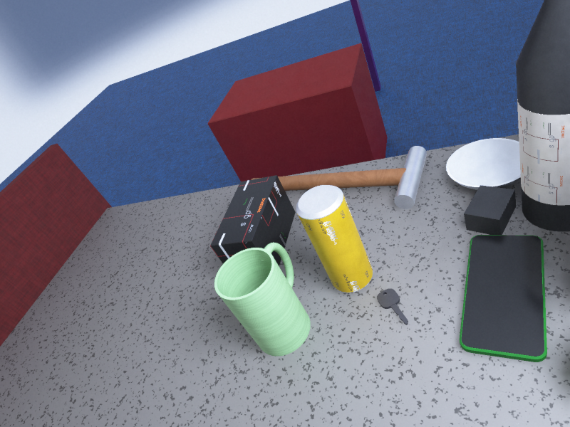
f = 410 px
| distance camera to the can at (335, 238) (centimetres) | 43.5 |
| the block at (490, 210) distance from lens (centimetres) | 47.1 |
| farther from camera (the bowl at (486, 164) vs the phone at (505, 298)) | bowl |
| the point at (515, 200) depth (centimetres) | 49.0 |
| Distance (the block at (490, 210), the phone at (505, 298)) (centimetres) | 11.0 |
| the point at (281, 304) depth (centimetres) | 43.0 |
